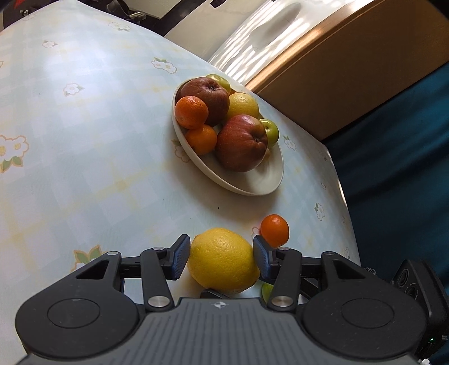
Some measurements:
**Question:** Plotting raw top-origin pixel (x, y) centers on a standard y-up chart, which point sits nearer the chart's bottom, the orange near (190, 109) or the lemon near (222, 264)?
**Answer:** The orange.

**Question:** To bring the green apple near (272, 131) horizontally closer to the orange near (190, 109), is moving it rightward in the image the wrong way?
**Answer:** Yes.

**Question:** Would a camera move just long enough to touch the green apple be too short to touch the lemon?
**Answer:** No.

